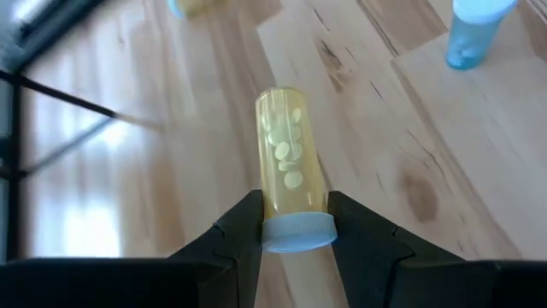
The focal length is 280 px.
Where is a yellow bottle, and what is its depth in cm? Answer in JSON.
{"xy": [299, 229], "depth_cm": 8.5}
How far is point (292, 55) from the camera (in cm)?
24.3
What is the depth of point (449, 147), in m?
0.177
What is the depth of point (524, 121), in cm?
16.3
